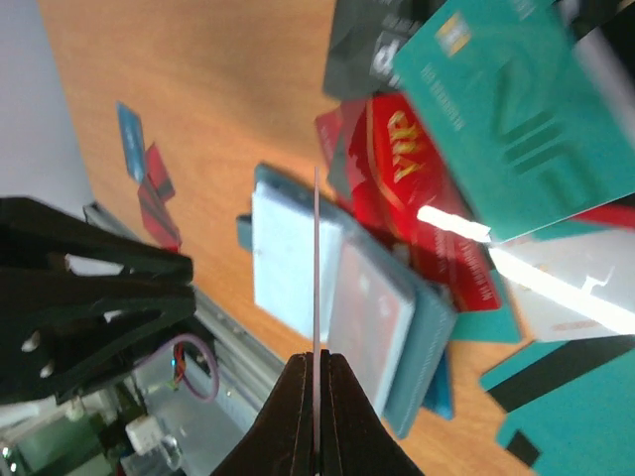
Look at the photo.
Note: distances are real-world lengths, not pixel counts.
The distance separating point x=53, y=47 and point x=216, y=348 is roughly 0.435 metres.
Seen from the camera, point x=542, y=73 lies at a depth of 0.122 metres.
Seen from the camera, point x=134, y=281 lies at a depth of 0.161 metres.
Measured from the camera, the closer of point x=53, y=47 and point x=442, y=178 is point x=442, y=178.
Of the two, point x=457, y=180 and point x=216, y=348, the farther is point x=216, y=348.
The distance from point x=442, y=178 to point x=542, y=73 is 0.051 metres.
